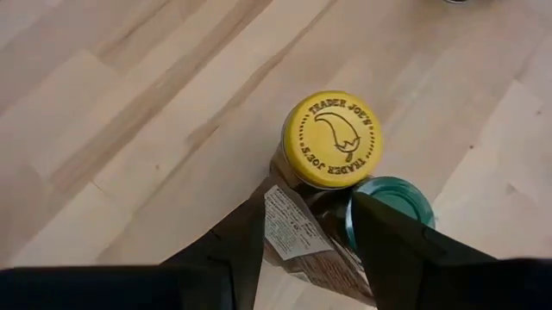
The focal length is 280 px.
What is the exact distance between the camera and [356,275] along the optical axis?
133mm

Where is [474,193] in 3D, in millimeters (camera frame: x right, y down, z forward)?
(180, 33, 250)

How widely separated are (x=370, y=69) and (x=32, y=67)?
0.979 feet

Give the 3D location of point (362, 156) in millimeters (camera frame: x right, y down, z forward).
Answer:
(42, 0, 135)

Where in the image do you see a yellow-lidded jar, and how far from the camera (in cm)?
(331,137), 13.5 cm

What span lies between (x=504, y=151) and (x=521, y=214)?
0.195 ft

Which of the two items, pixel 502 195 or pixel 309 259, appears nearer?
pixel 309 259

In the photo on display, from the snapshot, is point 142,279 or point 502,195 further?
point 502,195

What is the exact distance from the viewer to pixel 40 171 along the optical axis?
0.716ft

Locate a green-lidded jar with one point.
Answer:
(392,202)

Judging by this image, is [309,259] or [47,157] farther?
[47,157]

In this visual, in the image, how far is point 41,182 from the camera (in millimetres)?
217

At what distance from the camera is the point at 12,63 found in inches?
9.20

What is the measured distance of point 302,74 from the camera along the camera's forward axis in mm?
257

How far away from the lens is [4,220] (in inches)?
8.22

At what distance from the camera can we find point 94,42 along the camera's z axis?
0.244m

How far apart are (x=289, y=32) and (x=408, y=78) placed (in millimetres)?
123

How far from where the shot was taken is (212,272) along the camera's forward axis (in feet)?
0.158

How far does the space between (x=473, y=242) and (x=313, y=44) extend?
0.752ft

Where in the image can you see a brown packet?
(298, 232)
